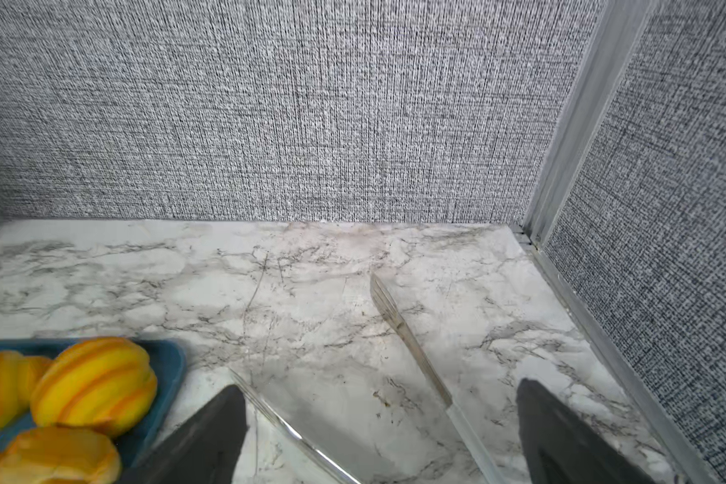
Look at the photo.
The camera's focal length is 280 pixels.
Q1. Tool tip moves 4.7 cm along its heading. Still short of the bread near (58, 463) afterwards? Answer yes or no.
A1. no

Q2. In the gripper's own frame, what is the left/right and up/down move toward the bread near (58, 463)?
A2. 19.6 cm to the left, then 10.0 cm down

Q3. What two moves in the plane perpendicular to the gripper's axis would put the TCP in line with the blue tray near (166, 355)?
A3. 21.2 cm to the left, then 12.8 cm down

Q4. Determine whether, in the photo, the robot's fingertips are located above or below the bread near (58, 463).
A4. above

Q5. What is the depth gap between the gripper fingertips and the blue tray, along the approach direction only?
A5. about 13.6 cm

